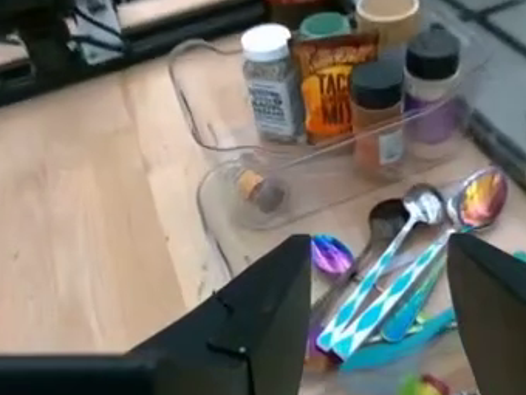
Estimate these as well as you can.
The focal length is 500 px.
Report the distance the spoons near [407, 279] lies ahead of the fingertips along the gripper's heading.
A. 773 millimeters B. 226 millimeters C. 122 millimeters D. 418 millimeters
B

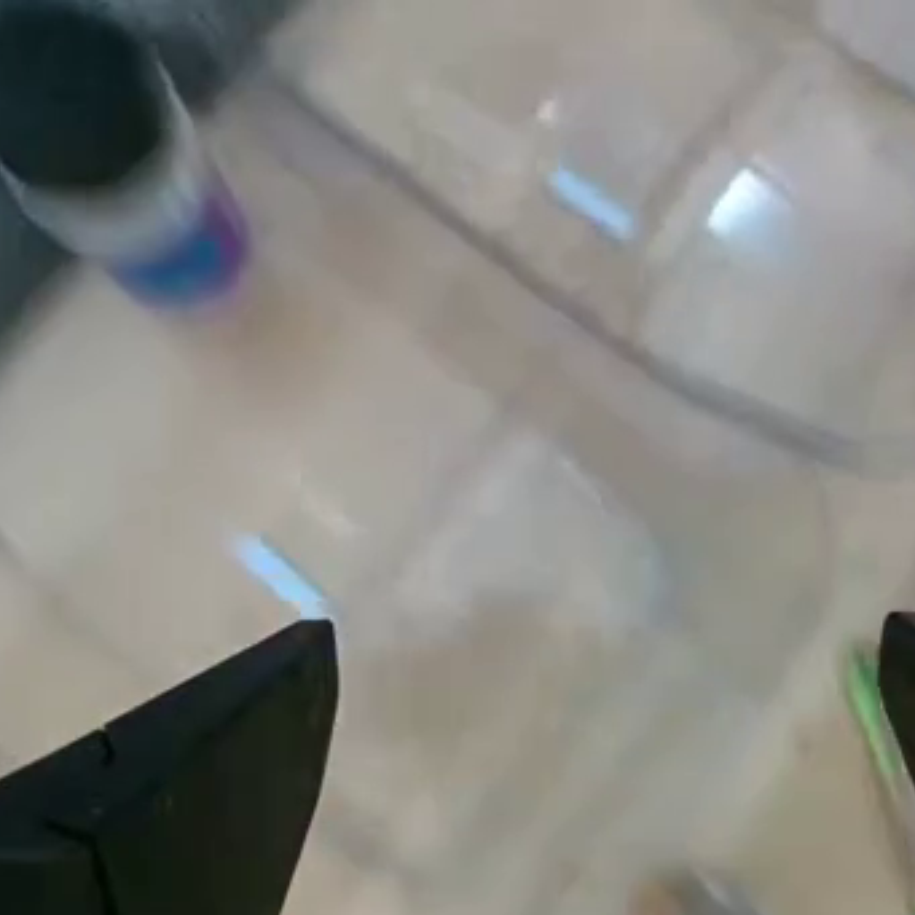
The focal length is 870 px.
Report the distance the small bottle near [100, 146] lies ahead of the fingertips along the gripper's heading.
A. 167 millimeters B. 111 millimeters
B

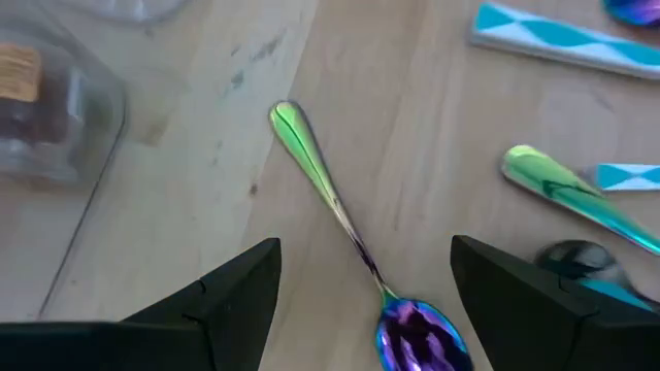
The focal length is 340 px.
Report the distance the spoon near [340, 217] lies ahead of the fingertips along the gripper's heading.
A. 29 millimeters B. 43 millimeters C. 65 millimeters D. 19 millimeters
A

